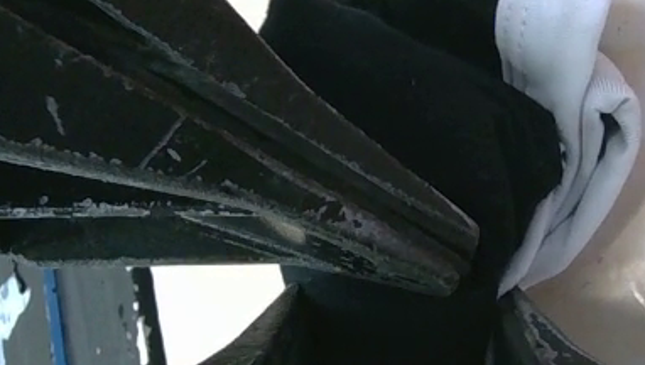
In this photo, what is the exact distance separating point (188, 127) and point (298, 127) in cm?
1.5

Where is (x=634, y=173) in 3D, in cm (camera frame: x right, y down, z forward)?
(5.7, -0.2, 12.7)

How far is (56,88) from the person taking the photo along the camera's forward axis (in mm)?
84

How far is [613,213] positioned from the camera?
13.0 centimetres

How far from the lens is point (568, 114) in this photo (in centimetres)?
12.1

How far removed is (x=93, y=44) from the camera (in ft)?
0.293

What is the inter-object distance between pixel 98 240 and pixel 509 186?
0.232 ft

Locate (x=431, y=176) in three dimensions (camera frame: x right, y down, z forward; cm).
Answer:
(1.9, -0.1, 12.3)

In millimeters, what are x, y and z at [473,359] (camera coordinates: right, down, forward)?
(26, 30, 122)

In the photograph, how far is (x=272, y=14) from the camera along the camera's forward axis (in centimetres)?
13.5

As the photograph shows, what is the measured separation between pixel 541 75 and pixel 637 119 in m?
0.018

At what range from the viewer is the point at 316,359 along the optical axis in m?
0.127

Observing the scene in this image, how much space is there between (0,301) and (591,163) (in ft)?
0.979

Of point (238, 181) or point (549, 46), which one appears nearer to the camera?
point (238, 181)

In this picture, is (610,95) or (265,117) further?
(610,95)

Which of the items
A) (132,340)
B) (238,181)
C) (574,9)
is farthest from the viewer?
(132,340)

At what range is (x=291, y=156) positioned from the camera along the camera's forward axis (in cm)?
10.0

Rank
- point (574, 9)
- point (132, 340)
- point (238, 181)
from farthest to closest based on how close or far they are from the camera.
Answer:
point (132, 340) → point (574, 9) → point (238, 181)

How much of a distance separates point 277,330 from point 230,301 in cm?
11.3

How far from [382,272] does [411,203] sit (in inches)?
0.54

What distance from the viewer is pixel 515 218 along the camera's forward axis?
0.121 m

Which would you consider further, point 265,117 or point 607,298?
point 607,298

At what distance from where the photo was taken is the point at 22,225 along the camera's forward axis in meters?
0.130
